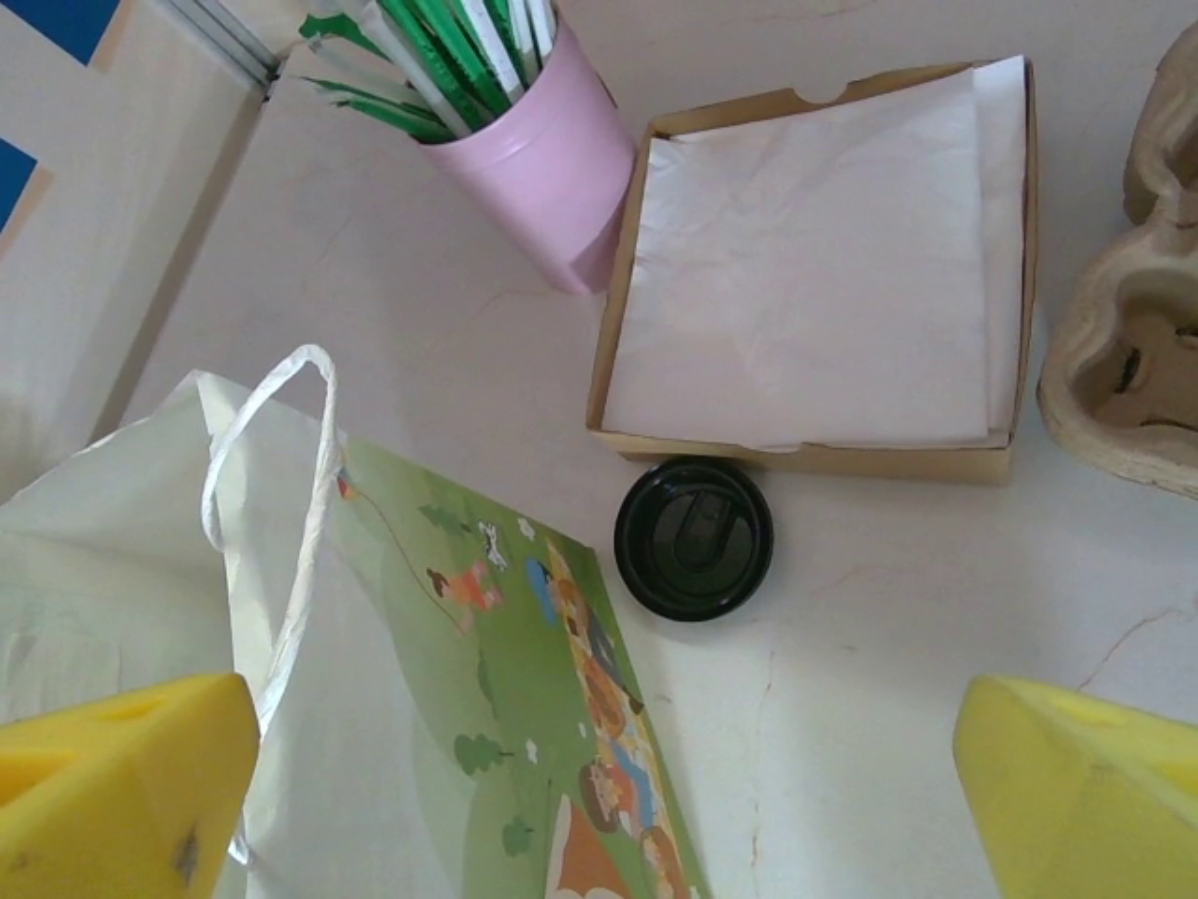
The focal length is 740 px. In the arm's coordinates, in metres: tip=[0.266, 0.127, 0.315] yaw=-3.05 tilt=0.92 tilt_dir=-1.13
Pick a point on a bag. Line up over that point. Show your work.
Bag: pixel (459, 748)
Going straight down, the gripper lands at: (865, 735)
Gap right in the image ~ -0.106 m
Gap up in the image ~ -0.005 m
Image right, in the arm's axes = (cos(yaw), sin(yaw)) = (cos(-3.05), sin(-3.05)) = (-0.996, -0.091)
Image up, in the arm's axes = (-sin(yaw), cos(yaw)) = (0.091, -0.996)
Move = gap right * image right + gap up * image up = -0.106 * (-0.996, -0.091) + (-0.005) * (0.091, -0.996) = (0.105, 0.015) m
New position = tip + move = (0.266, 0.127) + (0.105, 0.015) = (0.371, 0.142) m
Distance to move = sqrt(0.105**2 + 0.015**2) = 0.106 m
Lined up already (within 0.02 m)? 0.106 >= 0.02, so no
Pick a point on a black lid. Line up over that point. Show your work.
Black lid: pixel (693, 525)
Going straight down, the gripper lands at: (865, 735)
Gap right in the image ~ -0.077 m
Gap up in the image ~ 0.111 m
Image right, in the arm's axes = (cos(yaw), sin(yaw)) = (cos(-3.05), sin(-3.05)) = (-0.996, -0.091)
Image up, in the arm's axes = (-sin(yaw), cos(yaw)) = (0.091, -0.996)
Move = gap right * image right + gap up * image up = -0.077 * (-0.996, -0.091) + 0.111 * (0.091, -0.996) = (0.087, -0.104) m
New position = tip + move = (0.266, 0.127) + (0.087, -0.104) = (0.353, 0.023) m
Distance to move = sqrt(0.087**2 + (-0.104)**2) = 0.136 m
Lined up already (within 0.02 m)? 0.136 >= 0.02, so no
